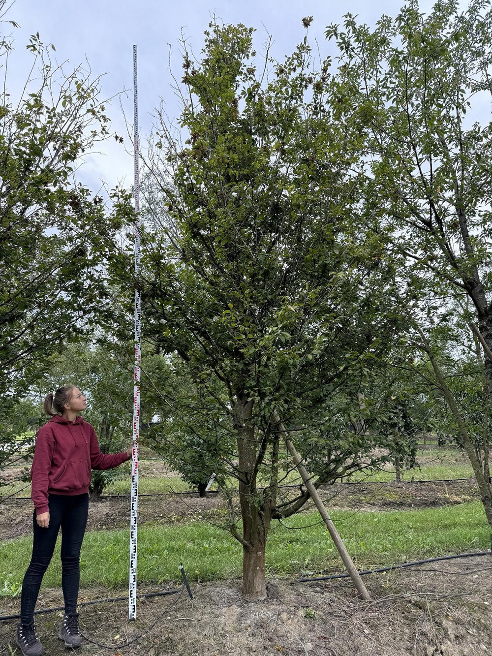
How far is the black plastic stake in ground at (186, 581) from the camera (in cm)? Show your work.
Opposite edges: (179, 563), (192, 599)
Physical size ≈ 30.6 cm
Apparent size = √((192 − 179)² + (599 − 563)²) = 38 px
Focal length ≈ 420 px
Depth = focal length × physical size ÷ apparent size = 420 × 30.6 ÷ 38 = 338.2 cm
